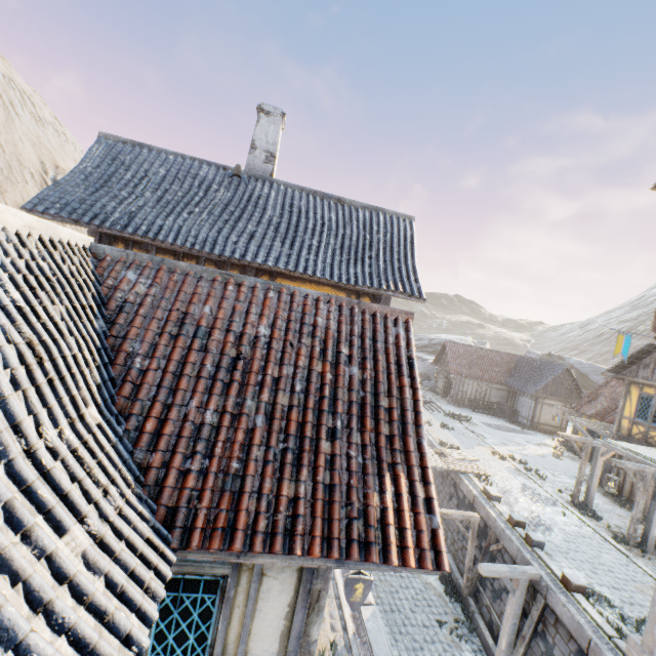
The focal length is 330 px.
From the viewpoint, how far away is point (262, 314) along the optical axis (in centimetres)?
527

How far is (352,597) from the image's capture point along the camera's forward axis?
459 centimetres

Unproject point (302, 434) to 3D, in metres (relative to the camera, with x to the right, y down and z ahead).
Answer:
(-0.34, 1.42, 4.39)

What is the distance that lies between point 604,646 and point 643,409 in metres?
13.2

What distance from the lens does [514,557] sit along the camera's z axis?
34.3ft

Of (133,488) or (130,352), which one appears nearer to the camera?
(133,488)

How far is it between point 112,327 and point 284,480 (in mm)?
3132

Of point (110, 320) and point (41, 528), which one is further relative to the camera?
point (110, 320)

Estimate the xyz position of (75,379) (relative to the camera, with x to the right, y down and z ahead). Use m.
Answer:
(-2.65, 0.54, 3.45)

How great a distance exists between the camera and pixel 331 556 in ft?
11.8

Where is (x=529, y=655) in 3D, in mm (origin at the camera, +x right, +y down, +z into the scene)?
(5512, 8963, 8977)

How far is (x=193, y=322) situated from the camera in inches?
194

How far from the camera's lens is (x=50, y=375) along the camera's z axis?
310 centimetres

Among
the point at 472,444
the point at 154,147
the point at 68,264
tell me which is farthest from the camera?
the point at 472,444

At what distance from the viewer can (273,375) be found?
476 centimetres

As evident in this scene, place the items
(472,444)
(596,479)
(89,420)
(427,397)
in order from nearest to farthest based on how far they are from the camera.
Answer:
(89,420) → (596,479) → (472,444) → (427,397)

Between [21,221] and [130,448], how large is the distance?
2.89 meters

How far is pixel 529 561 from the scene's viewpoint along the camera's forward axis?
9781mm

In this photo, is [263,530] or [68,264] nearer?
[263,530]

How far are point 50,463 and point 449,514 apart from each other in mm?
12499

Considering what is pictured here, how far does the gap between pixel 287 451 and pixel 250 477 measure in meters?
0.53

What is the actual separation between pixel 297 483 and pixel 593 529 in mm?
14824

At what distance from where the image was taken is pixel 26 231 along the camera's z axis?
3.85 m
